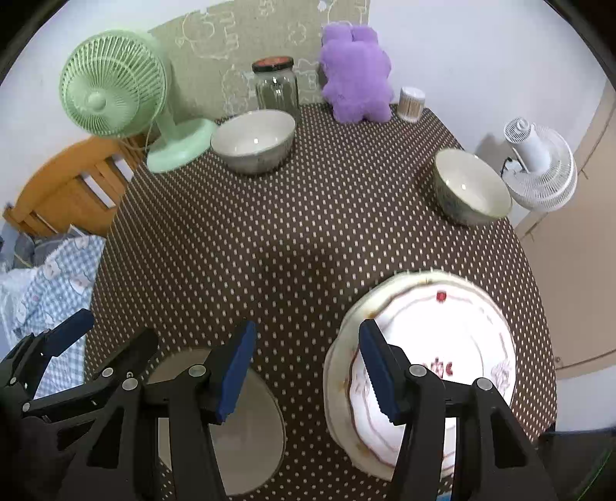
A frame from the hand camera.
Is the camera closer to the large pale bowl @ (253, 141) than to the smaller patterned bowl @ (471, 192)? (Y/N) N
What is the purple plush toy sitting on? It is sitting on the table with the dotted cover.
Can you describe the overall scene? A table with a dark brown, white-dotted cover holds bowls, plates, a glass jar, a green fan and a purple plush toy. Black gripper fingers with blue tips reach in from the bottom of the view. A wooden chair or bed frame and some checked fabric are off to the left, and a white fan is on the right.
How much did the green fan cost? The photo doesn't show what the fan cost, so I can't tell.
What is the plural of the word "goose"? Geese
